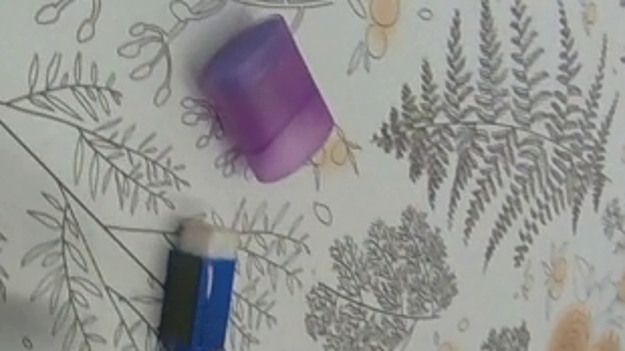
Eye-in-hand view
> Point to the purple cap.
(269, 97)
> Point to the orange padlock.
I can't spot any orange padlock.
